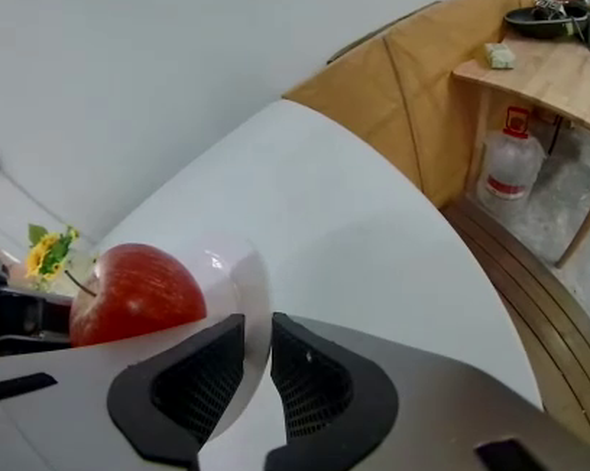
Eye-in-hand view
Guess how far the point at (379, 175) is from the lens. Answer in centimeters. About 20.3 cm.
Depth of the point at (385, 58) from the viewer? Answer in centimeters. About 54.2 cm.
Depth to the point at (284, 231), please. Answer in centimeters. About 22.1 cm.
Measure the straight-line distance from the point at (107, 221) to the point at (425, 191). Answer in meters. About 1.366 m.
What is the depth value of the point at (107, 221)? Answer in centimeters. About 60.8 cm.
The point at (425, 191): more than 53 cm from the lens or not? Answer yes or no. Yes.
